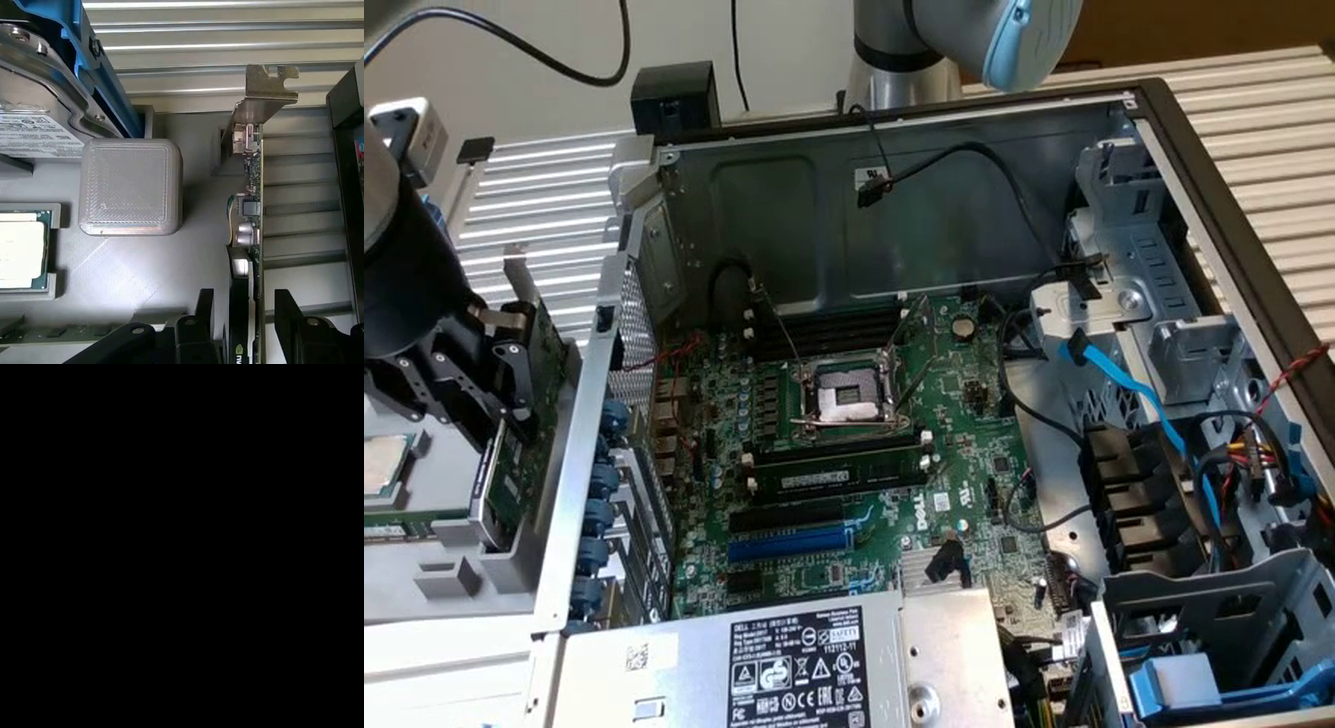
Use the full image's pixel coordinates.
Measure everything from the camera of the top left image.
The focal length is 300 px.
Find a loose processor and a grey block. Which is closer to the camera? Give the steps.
Loose processor: at (10, 250), depth ≈ 19.8 cm
Grey block: at (131, 185), depth ≈ 8.4 cm
Comparison: 8.4 < 19.8
Closer: grey block
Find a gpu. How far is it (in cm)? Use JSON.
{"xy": [251, 220], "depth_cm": 15.3}
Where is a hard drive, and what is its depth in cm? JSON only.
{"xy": [18, 91], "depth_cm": 10.6}
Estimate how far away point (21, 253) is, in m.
0.199
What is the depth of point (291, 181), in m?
0.238
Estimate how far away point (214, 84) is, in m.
0.246
